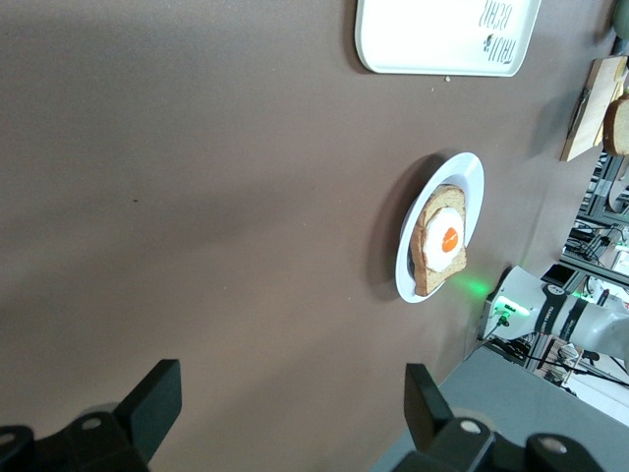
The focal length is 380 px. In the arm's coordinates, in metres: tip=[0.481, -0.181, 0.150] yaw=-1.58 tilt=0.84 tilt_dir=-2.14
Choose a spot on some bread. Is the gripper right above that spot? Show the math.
Bread: pixel (448, 196)
Spot straight below the gripper: (147, 254)
Offset right in the image ≈ 0.391 m
Offset up in the image ≈ -0.063 m, ignoring height (the point only appears above the landing spot because of the viewpoint)
Image right, in the arm's axes = (cos(yaw), sin(yaw)) = (cos(-1.58), sin(-1.58)) = (-0.009, -1.000)
Image up, in the arm's axes = (-sin(yaw), cos(yaw)) = (1.000, -0.009)
Move = offset right × image right + offset up × image up = 0.391 × (-0.009, -1.000) + (-0.063) × (1.000, -0.009) = (-0.067, -0.390) m
Target = tip + move = (0.481, -0.181) + (-0.067, -0.390) = (0.414, -0.571) m
Length of the move = √((-0.067)² + (-0.390)²) = 0.396 m
Lined up (within 0.02 m)? 0.396 ≥ 0.02, so no
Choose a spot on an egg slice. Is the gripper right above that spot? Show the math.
Egg slice: pixel (444, 228)
Spot straight below the gripper: (147, 254)
Offset right in the image ≈ 0.368 m
Offset up in the image ≈ -0.101 m, ignoring height (the point only appears above the landing spot because of the viewpoint)
Image right, in the arm's axes = (cos(yaw), sin(yaw)) = (cos(-1.58), sin(-1.58)) = (-0.009, -1.000)
Image up, in the arm's axes = (-sin(yaw), cos(yaw)) = (1.000, -0.009)
Move = offset right × image right + offset up × image up = 0.368 × (-0.009, -1.000) + (-0.101) × (1.000, -0.009) = (-0.104, -0.367) m
Target = tip + move = (0.481, -0.181) + (-0.104, -0.367) = (0.377, -0.548) m
Length of the move = √((-0.104)² + (-0.367)²) = 0.381 m
Lined up (within 0.02 m)? 0.381 ≥ 0.02, so no
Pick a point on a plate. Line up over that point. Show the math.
Plate: pixel (462, 171)
Spot straight below the gripper: (147, 254)
Offset right in the image ≈ 0.411 m
Offset up in the image ≈ -0.033 m, ignoring height (the point only appears above the landing spot because of the viewpoint)
Image right, in the arm's axes = (cos(yaw), sin(yaw)) = (cos(-1.58), sin(-1.58)) = (-0.009, -1.000)
Image up, in the arm's axes = (-sin(yaw), cos(yaw)) = (1.000, -0.009)
Move = offset right × image right + offset up × image up = 0.411 × (-0.009, -1.000) + (-0.033) × (1.000, -0.009) = (-0.037, -0.411) m
Target = tip + move = (0.481, -0.181) + (-0.037, -0.411) = (0.444, -0.592) m
Length of the move = √((-0.037)² + (-0.411)²) = 0.413 m
Lined up before moving (within 0.02 m)? 0.413 ≥ 0.02, so no
